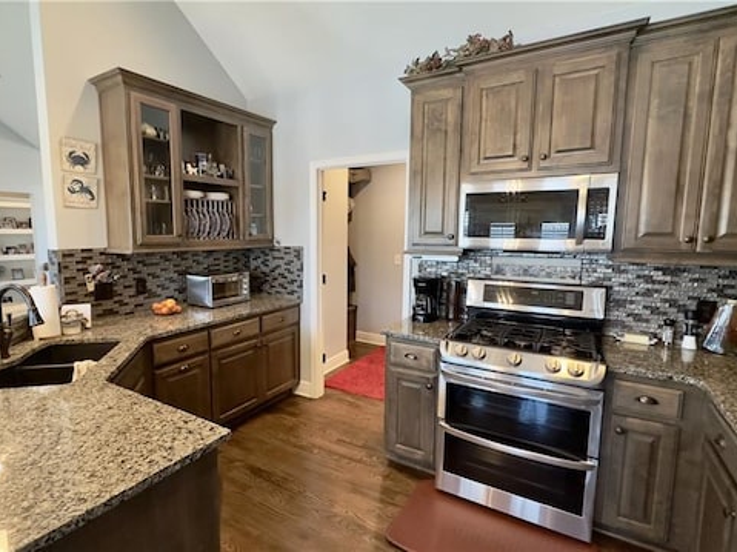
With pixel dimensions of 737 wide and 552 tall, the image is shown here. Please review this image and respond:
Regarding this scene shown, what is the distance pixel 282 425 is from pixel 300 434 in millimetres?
217

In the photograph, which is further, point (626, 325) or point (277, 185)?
point (277, 185)

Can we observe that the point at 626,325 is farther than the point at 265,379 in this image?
No

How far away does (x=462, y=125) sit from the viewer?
2.53 metres

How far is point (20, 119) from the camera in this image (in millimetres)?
4657

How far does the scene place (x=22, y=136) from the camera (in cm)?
515

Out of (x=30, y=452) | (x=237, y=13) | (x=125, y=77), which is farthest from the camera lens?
(x=237, y=13)

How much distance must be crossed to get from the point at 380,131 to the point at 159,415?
263cm

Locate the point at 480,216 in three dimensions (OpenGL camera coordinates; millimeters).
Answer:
(657, 358, -2515)

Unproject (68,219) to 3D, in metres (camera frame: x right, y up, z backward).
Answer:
(-1.96, 0.37, -2.48)

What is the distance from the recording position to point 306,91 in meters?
3.48

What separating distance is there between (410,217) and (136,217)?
1836 mm

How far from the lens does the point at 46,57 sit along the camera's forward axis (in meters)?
2.33

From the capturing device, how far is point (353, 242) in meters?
5.61

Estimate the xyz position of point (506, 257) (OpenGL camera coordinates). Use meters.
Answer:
(0.90, 0.12, -2.80)

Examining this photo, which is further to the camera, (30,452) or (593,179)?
(593,179)

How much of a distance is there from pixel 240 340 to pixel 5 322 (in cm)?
146

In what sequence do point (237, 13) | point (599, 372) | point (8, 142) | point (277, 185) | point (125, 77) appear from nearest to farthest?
point (599, 372), point (125, 77), point (237, 13), point (277, 185), point (8, 142)

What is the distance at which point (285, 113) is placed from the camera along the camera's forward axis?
3.61 metres

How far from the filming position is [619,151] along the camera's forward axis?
220 cm

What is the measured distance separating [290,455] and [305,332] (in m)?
1.19

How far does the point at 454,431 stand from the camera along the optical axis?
2325 mm

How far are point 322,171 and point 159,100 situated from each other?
139 centimetres
